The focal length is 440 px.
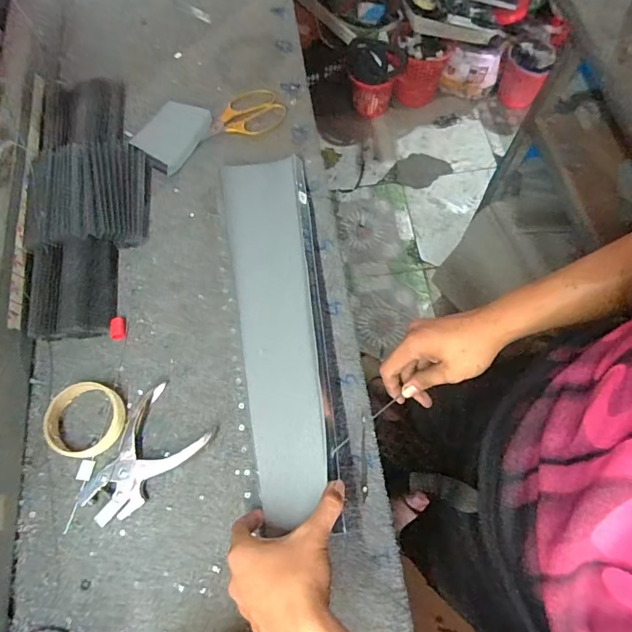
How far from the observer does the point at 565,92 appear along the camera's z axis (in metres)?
0.832

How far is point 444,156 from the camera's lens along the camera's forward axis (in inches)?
69.35

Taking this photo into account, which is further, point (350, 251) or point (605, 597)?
point (350, 251)

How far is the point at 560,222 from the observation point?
989mm

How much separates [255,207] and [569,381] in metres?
0.453

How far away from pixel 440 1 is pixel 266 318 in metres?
1.679

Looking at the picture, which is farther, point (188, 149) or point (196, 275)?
point (188, 149)

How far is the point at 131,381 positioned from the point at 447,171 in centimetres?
155.0

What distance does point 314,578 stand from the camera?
1.173ft

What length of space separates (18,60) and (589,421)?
861mm

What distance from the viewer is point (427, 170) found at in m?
1.741

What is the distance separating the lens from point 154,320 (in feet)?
1.893

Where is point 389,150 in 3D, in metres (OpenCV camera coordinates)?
(0.299, -0.675, 1.778)

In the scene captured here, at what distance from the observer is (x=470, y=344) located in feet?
1.532

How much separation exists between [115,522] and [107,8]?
87.3cm

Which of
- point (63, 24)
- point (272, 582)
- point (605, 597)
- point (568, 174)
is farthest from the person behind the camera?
point (568, 174)

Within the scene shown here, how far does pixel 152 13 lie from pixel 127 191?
42.1 cm

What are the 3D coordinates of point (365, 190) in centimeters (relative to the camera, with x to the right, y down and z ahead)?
(19.3, -49.3, 171.1)

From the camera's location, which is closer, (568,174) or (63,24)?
(63,24)

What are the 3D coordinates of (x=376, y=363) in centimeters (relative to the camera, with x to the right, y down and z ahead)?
(20.1, 15.6, 143.7)

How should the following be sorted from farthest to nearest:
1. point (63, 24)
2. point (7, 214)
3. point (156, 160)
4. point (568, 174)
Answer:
point (568, 174) → point (63, 24) → point (156, 160) → point (7, 214)

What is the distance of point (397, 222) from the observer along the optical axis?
166.2cm

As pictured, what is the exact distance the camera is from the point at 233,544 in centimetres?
39.9
